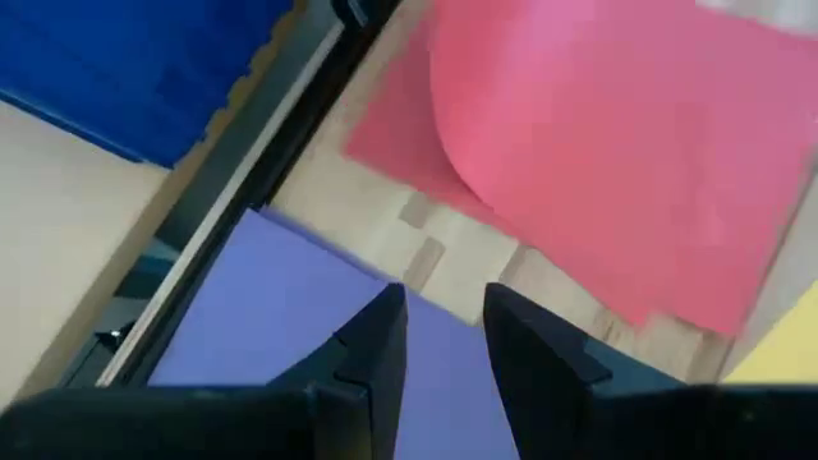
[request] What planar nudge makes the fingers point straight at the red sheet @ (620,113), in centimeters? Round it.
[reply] Right by 15 cm, then up by 4 cm.
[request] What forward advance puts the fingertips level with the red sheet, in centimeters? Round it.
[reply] About 23 cm.
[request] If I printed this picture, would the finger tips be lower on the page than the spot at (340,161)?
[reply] Yes.
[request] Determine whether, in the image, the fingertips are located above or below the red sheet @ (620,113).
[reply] Below.
